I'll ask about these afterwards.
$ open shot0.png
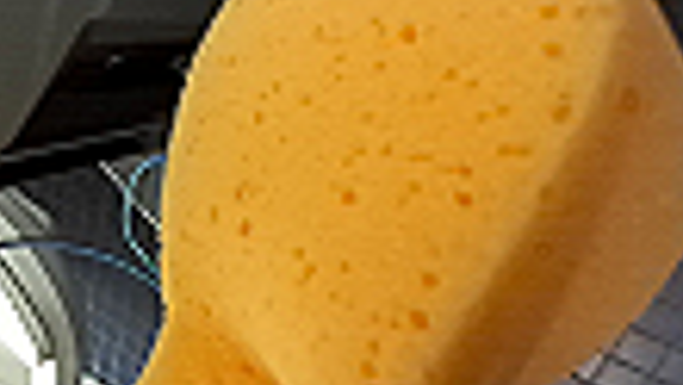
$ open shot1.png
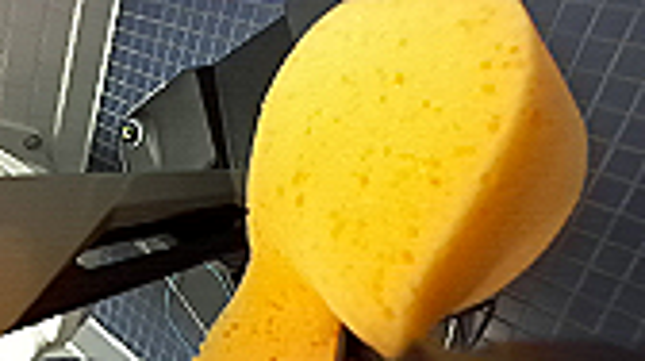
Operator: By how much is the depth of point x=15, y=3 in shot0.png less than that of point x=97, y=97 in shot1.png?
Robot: 89.1 cm
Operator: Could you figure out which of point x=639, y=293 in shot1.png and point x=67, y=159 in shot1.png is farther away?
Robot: point x=67, y=159 in shot1.png
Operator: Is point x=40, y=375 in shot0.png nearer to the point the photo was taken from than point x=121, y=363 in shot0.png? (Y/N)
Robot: Y
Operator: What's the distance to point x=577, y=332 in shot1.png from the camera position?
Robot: approximately 59.4 cm
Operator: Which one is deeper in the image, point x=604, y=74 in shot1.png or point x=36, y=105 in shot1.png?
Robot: point x=36, y=105 in shot1.png
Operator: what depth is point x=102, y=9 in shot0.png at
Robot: approximately 25.1 cm
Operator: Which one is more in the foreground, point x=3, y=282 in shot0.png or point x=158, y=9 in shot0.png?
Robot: point x=158, y=9 in shot0.png
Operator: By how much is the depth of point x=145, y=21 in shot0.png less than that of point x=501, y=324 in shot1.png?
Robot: 36.9 cm
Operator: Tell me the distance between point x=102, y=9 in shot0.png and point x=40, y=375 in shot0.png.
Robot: approximately 55.6 cm
